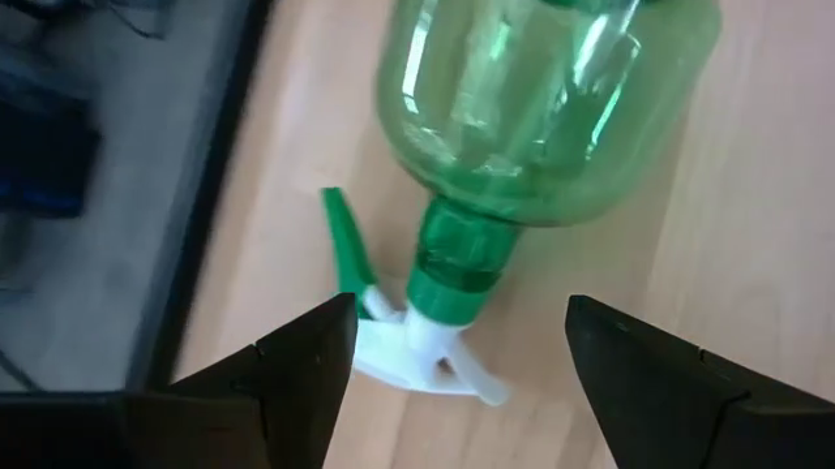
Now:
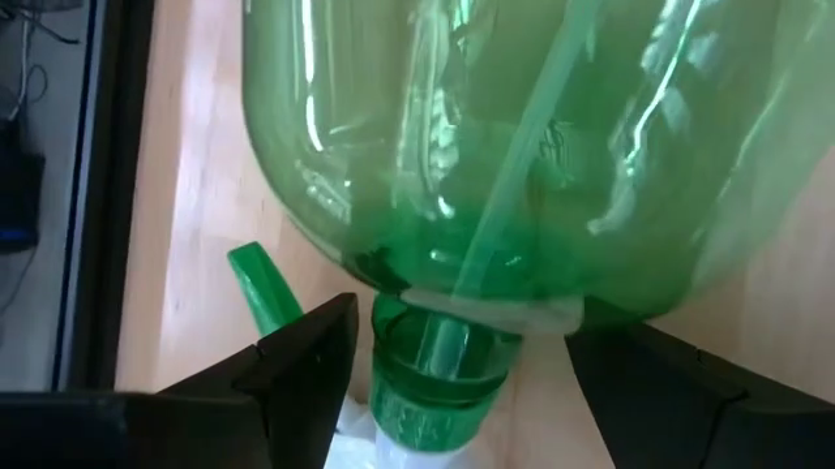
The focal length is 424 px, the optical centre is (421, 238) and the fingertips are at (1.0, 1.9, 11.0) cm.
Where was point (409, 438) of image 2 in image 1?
[431, 310]
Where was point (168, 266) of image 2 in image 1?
[255, 210]
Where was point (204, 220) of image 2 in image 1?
[288, 180]
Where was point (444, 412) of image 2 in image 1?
[458, 292]
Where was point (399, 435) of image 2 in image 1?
[425, 311]
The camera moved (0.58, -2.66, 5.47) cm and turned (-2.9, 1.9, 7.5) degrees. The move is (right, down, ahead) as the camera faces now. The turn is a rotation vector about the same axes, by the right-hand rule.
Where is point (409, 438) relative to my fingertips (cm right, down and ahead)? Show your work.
In image 1: (431, 310)
Lens distortion: small
Without the rotation = (431, 310) rotated by (2.9, -1.9, -7.5) degrees = (425, 287)
Shift in y = 287 - 438 = -151 px
Pixels from centre = 287 - 238 = 49 px
Depth = (focal length * move down - pixels from centre * move ahead) / shift = (424 * (-2.66) - 49 * 5.47) / (-151) = (-1127.84 - 268.03) / (-151) = -1395.87 / (-151) = 9.2 cm
Right of the camera = (x - centre x) * depth / focal length = (409 - 421) * 9.2 / 424 = -0.3 cm
Down from the camera = (y - centre y) * depth / focal length = (438 - 238) * 9.2 / 424 = 4.3 cm
Offset = (right, down, depth) - fingertips = (-0.3, 4.3, 9.2) - (1.0, 1.9, 11.0) = (-1.3, 2.4, -1.8) cm
If I closed now, would that point be between the fingertips? maybe
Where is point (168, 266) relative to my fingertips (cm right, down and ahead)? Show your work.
In image 1: (255, 210)
Lens distortion: small
Without the rotation = (255, 210) rotated by (2.9, -1.9, -7.5) degrees = (234, 211)
Shift in x = 234 - 168 = 66 px
Pixels from centre = 234 - 421 = -187 px
Depth = (focal length * move right - pixels from centre * move ahead) / shift = (424 * 0.58 - (-187) * 5.47) / 66 = (245.92 - (-1022.89)) / 66 = 1268.81 / 66 = 19.2 cm
Right of the camera = (x - centre x) * depth / focal length = (168 - 421) * 19.2 / 424 = -11.5 cm
Down from the camera = (y - centre y) * depth / focal length = (266 - 238) * 19.2 / 424 = 1.3 cm
Offset = (right, down, depth) - fingertips = (-11.5, 1.3, 19.2) - (1.0, 1.9, 11.0) = (-12.5, -0.6, 8.2) cm
If I closed now, would that point be between the fingertips? no
